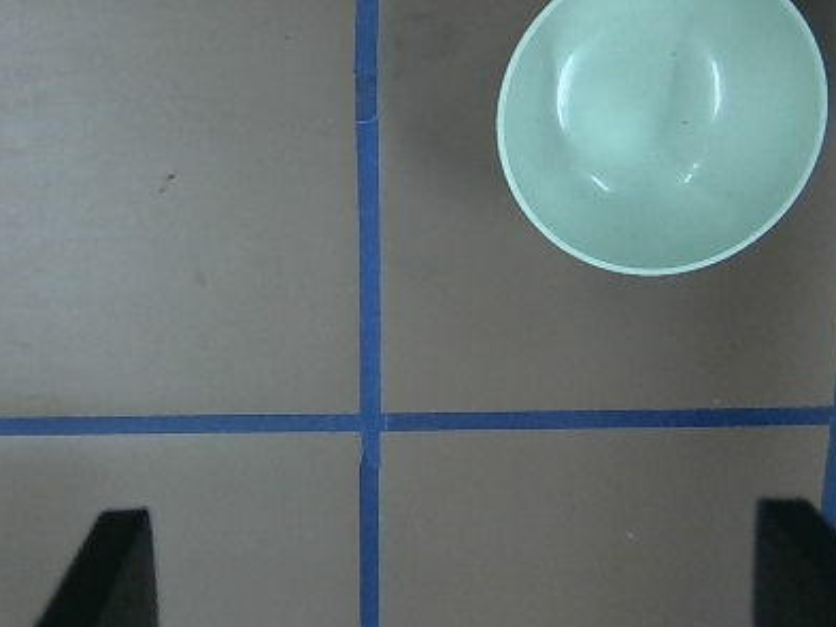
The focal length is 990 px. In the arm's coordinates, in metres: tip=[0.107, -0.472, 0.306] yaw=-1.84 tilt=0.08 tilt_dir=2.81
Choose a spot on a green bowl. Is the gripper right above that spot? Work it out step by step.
Green bowl: at (664, 96)
Where the gripper would land: (404, 169)
Error right in the image ≈ 0.120 m
Error up in the image ≈ 0.033 m
Image right, in the arm's axes = (cos(yaw), sin(yaw)) = (cos(-1.84), sin(-1.84)) = (-0.266, -0.964)
Image up, in the arm's axes = (-sin(yaw), cos(yaw)) = (0.964, -0.266)
Move = error right × image right + error up × image up = 0.120 × (-0.266, -0.964) + 0.033 × (0.964, -0.266) = (0.000, -0.124) m
Target = tip + move = (0.107, -0.472) + (0.000, -0.124) = (0.107, -0.596) m
Distance to move = √(0.000² + (-0.124)²) = 0.124 m
Lined up (within 0.02 m)? 0.124 ≥ 0.02, so no
